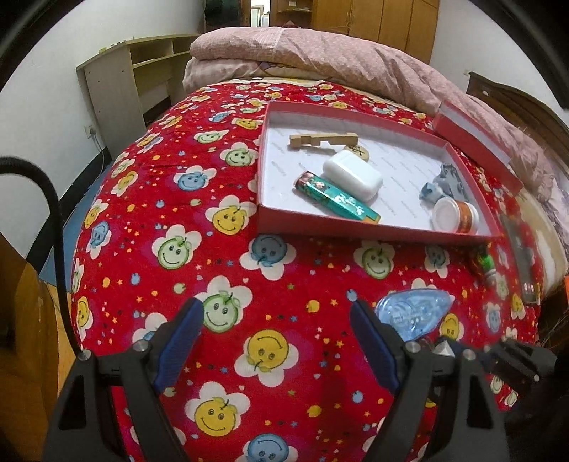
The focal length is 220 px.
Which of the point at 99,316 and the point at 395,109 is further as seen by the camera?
the point at 395,109

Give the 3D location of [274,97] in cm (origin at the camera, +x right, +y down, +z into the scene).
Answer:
(0.0, -28.5, 35.8)

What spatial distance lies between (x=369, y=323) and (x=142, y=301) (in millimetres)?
146

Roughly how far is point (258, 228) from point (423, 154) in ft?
0.915

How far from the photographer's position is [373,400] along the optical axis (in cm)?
11.1

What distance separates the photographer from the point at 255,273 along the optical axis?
15.4cm

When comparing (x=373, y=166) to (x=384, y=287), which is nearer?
(x=384, y=287)

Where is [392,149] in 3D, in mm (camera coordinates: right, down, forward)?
(159, -127, 244)

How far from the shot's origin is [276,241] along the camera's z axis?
0.167m

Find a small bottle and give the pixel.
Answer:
[485,265]

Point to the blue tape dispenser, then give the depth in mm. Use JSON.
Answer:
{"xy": [412, 309], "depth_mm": 135}

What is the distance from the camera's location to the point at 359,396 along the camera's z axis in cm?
11.3

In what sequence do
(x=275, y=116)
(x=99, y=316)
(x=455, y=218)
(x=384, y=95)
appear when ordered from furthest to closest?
(x=384, y=95) > (x=275, y=116) > (x=455, y=218) > (x=99, y=316)

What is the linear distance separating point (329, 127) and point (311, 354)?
0.837 feet

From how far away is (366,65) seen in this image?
0.504 metres

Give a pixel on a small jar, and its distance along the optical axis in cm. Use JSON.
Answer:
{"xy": [455, 215], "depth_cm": 15.0}

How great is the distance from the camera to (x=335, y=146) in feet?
0.758

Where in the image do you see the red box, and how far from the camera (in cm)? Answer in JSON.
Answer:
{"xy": [355, 233], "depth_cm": 15.5}

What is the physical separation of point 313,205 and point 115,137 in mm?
1438

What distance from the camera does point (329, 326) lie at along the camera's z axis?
0.139m

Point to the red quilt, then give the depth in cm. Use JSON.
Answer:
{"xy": [199, 256], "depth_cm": 15.7}

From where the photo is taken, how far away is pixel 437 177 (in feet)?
0.624
